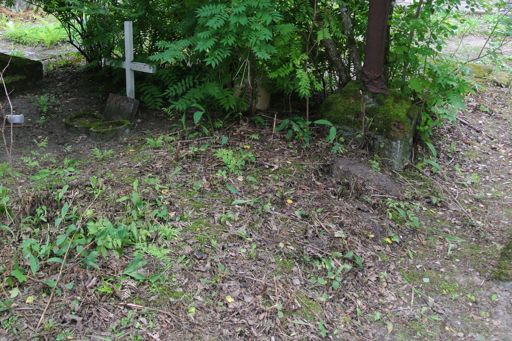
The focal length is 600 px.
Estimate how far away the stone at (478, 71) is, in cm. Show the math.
Edge pixels: (465, 65), (492, 69)
Physical span ≈ 30.8 cm
Span in the image = √((492 - 465)² + (69 - 65)²) = 27 px
Depth = focal length × physical span / span in the image = 600 × 30.8 / 27 = 684.4 cm
